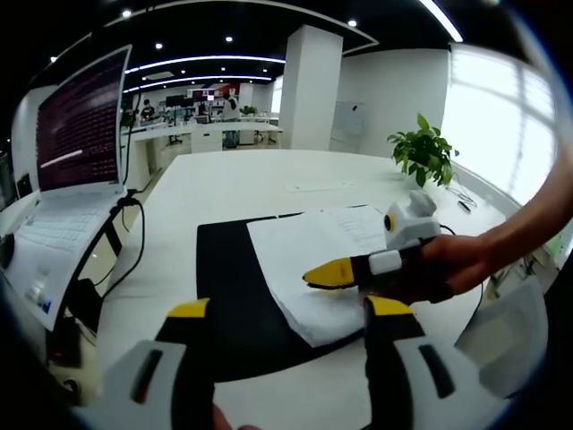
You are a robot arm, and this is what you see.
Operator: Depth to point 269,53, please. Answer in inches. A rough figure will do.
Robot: 153 inches.
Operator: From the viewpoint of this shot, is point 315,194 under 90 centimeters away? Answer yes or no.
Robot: Yes.
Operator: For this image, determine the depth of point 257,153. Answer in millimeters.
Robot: 986 millimeters.
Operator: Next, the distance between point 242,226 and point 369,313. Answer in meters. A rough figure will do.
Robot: 0.35 meters.
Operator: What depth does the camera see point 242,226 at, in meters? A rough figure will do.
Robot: 0.40 meters.
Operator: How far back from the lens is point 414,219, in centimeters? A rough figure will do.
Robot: 20 centimeters.
